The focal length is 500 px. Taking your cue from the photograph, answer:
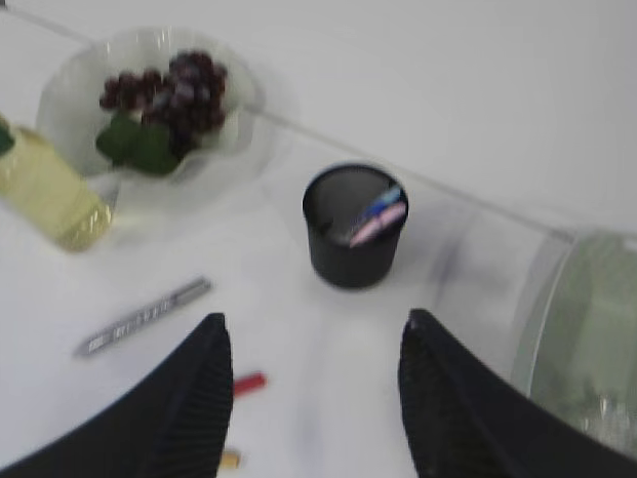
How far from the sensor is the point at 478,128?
21.22 inches

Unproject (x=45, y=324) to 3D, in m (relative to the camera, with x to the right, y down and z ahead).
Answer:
(-0.245, 0.077, 0.460)

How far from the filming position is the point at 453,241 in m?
0.479

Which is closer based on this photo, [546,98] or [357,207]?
[357,207]

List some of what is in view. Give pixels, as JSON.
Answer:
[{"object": "pen holder", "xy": [354, 226]}]

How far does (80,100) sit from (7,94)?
4.67 inches

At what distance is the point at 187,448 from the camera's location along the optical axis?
82 mm

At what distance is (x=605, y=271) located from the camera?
1.341 ft

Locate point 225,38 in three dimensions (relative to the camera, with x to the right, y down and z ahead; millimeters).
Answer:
(-117, -252, 625)

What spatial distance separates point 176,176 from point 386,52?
28.9 centimetres

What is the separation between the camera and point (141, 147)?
457 mm

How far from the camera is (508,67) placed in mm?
581

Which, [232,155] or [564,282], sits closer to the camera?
[564,282]

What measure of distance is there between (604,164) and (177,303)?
1.441 feet

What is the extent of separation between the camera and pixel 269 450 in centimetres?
40.5

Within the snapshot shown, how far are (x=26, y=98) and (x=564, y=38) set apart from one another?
64.3 centimetres

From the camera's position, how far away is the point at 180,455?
78mm

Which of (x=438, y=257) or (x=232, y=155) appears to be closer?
(x=438, y=257)
